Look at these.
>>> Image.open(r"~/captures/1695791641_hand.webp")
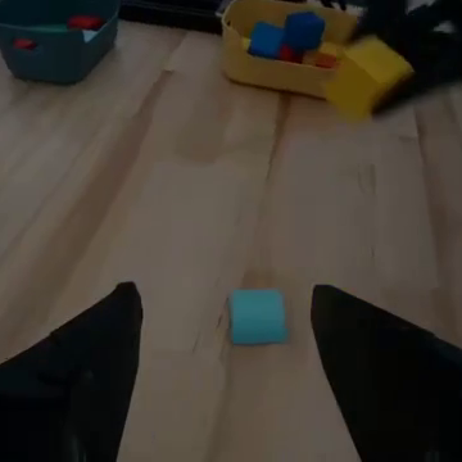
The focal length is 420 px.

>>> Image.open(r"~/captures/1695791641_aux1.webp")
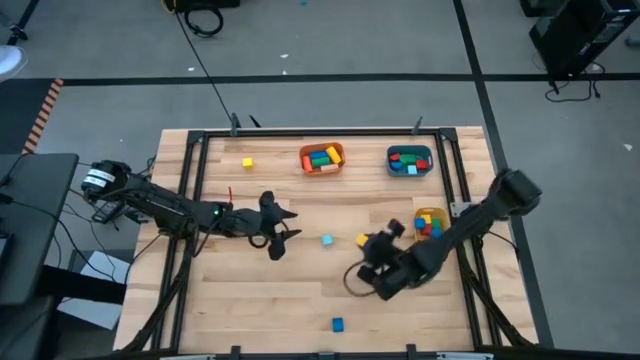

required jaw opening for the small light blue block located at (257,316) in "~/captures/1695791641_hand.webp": 3.3 centimetres
